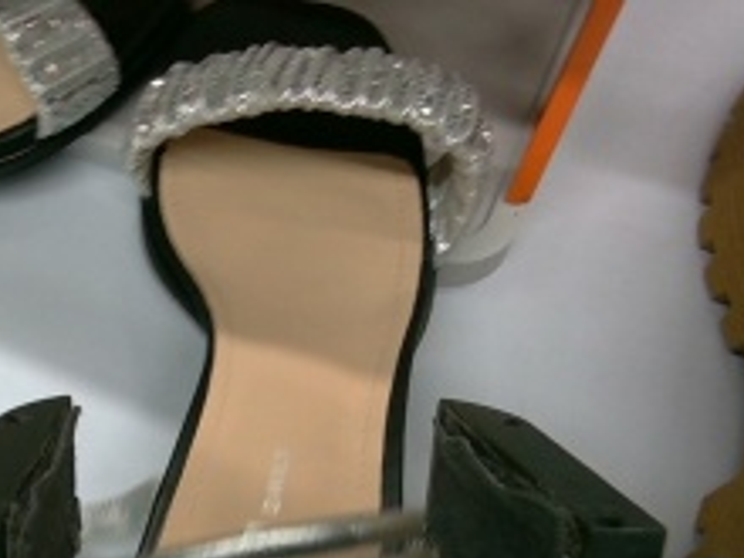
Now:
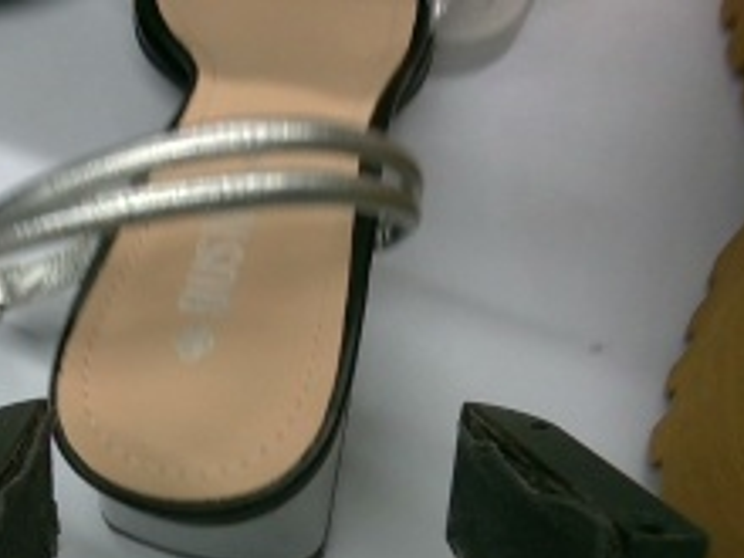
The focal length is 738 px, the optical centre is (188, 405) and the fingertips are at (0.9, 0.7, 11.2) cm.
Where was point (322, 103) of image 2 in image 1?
[343, 380]
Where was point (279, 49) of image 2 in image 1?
[292, 300]
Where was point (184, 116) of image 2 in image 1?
[205, 382]
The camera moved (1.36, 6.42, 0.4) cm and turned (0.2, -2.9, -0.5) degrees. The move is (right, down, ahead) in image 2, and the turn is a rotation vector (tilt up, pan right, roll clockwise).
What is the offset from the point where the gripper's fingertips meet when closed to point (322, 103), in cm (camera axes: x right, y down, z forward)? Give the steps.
Same point in image 1: (343, 380)
Lens distortion: small
Corrected for the turn = (343, 380) rotated by (-0.2, 2.9, 0.5) degrees = (383, 384)
Parallax in y = 384 − 103 = 281 px
Pixels from centre = 384 − 405 = -21 px
Depth = (focal length × move down − pixels from centre × move ahead) / parallax = (738 × 6.42 − (-21) × 0.4) / 281 = (4737.96 − (-8.4)) / 281 = 4746.36 / 281 = 16.9 cm
Right of the camera = (x − centre x) × depth / focal length = (322 − 188) × 16.9 / 738 = 3.1 cm
Down from the camera = (y − centre y) × depth / focal length = (103 − 405) × 16.9 / 738 = -6.9 cm
From the fingertips = (right, down, depth) − fingertips = (3.1, -6.9, 16.9) − (0.9, 0.7, 11.2) = (2.2, -7.6, 5.7) cm
Between the fingers? no
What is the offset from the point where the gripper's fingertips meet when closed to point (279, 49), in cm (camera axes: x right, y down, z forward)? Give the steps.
Same point in image 1: (292, 300)
Lens distortion: small
Corrected for the turn = (292, 300) rotated by (-0.2, 2.9, 0.5) degrees = (331, 303)
Parallax in y = 303 − 49 = 254 px
Pixels from centre = 303 − 405 = -102 px
Depth = (focal length × move down − pixels from centre × move ahead) / parallax = (738 × 6.42 − (-102) × 0.4) / 254 = (4737.96 − (-40.8)) / 254 = 4778.76 / 254 = 18.8 cm
Right of the camera = (x − centre x) × depth / focal length = (279 − 188) × 18.8 / 738 = 2.3 cm
Down from the camera = (y − centre y) × depth / focal length = (49 − 405) × 18.8 / 738 = -9.1 cm
From the fingertips = (right, down, depth) − fingertips = (2.3, -9.1, 18.8) − (0.9, 0.7, 11.2) = (1.4, -9.8, 7.6) cm
Between the fingers? no
